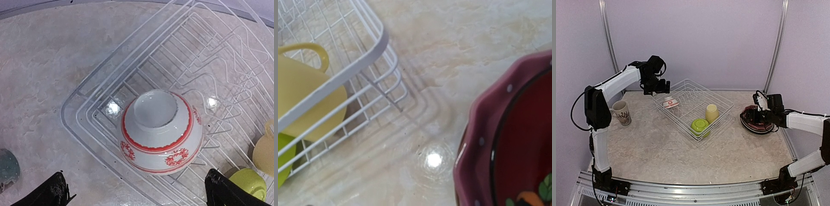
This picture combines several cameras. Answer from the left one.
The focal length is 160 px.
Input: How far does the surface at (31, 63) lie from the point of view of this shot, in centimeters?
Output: I'd estimate 26.0 centimetres.
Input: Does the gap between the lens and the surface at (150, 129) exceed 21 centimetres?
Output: no
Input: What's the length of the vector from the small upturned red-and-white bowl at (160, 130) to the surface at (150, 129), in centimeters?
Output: It comes to 1.0 centimetres.
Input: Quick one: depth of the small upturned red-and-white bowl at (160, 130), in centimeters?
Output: Somewhere near 16.1 centimetres.
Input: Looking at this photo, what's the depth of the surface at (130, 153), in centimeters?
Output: Roughly 17.7 centimetres.
